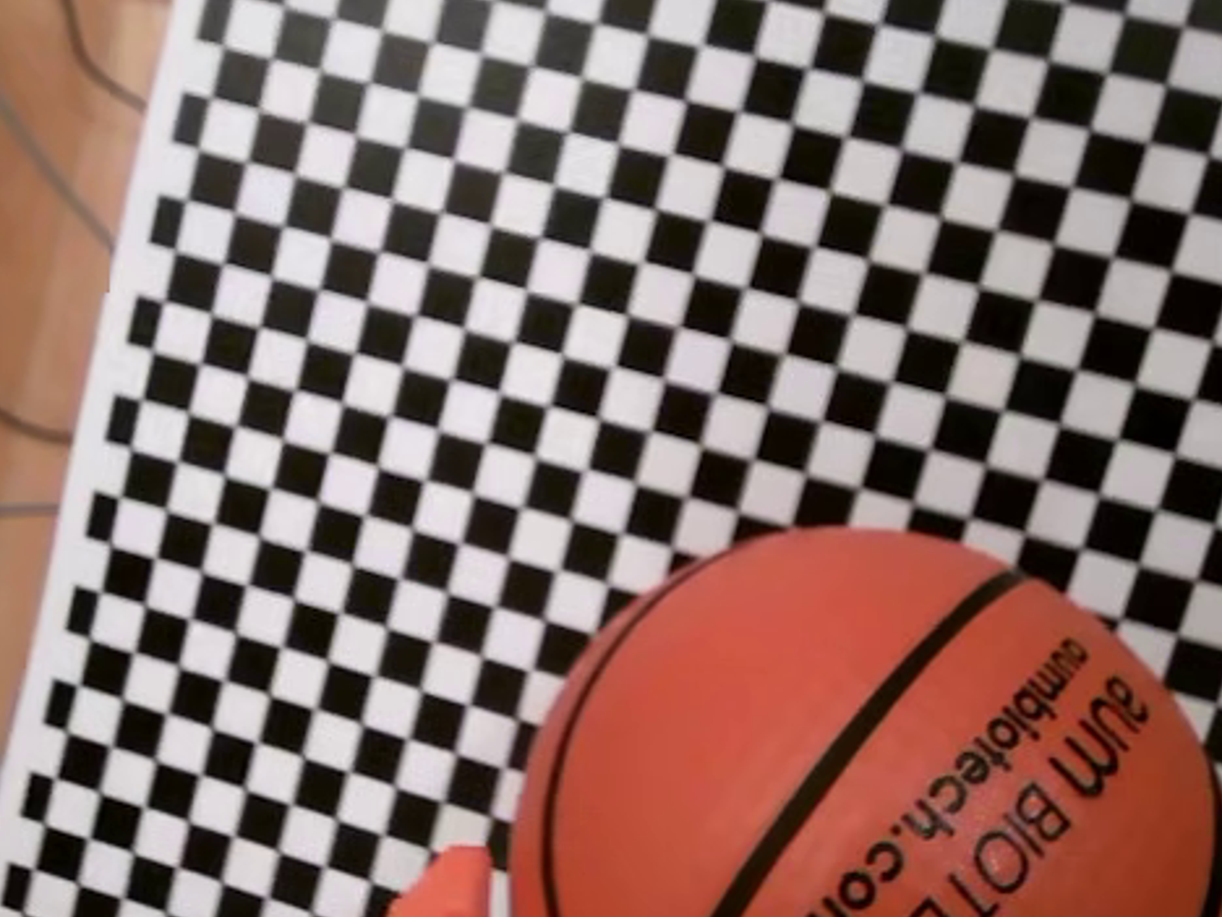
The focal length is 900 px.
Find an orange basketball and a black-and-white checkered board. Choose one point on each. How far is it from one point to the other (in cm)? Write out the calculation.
Orange basketball: pixel (857, 790), depth ≈ 5.7 cm
Black-and-white checkered board: pixel (682, 171), depth ≈ 11.2 cm
Difference across the image ≈ 5.5 cm
Depth difference = 11.2 - 5.7 = 5.5 cm
Total distance = √(difference across the image² + depth difference²) = √(5.5² + 5.5²) = 7.8 cm
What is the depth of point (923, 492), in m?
0.110
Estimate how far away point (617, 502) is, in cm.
11.5
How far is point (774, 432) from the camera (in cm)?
11.2
